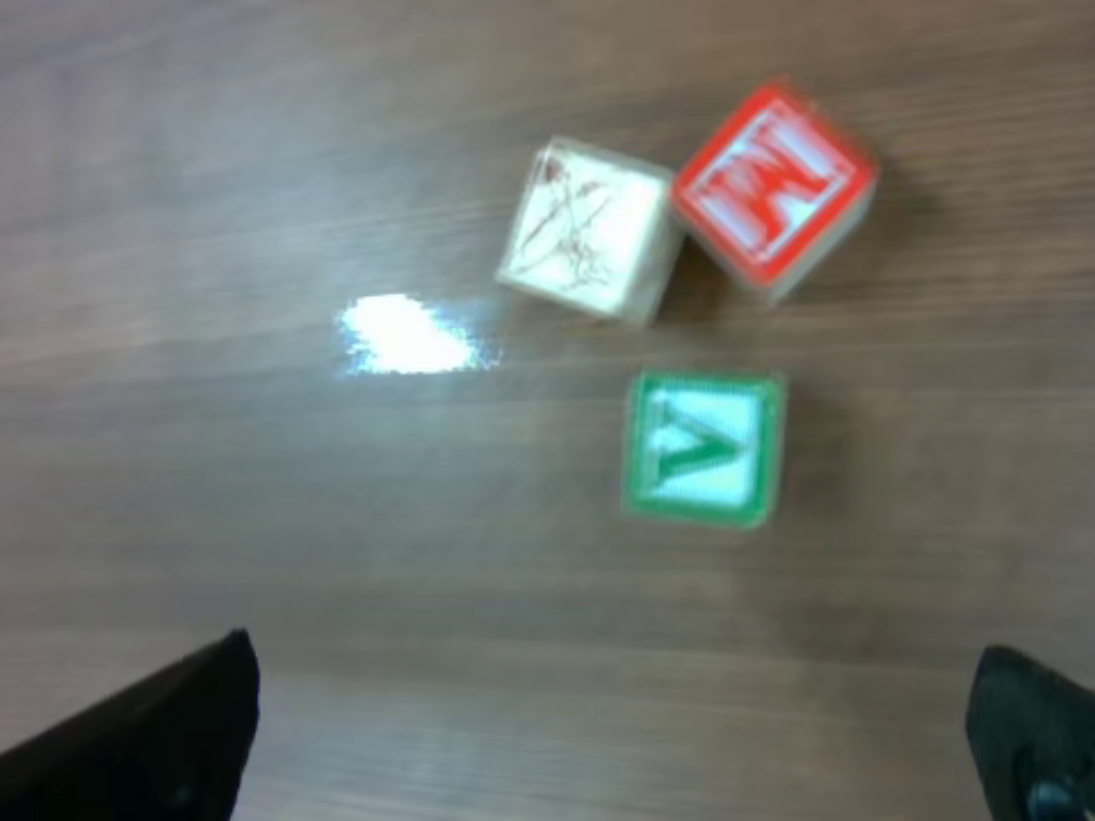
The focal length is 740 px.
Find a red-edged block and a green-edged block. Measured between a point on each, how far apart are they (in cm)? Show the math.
Red-edged block: at (774, 185), depth ≈ 14.6 cm
Green-edged block: at (703, 436), depth ≈ 15.2 cm
Difference in the image plane ≈ 5.2 cm
Depth difference = 15.2 - 14.6 = 0.6 cm
Straight-line distance = √(difference in the image plane² + depth difference²) = √(5.2² + 0.6²) = 5.2 cm
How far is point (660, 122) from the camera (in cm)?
18.3
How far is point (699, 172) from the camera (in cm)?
15.1
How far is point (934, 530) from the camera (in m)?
0.17
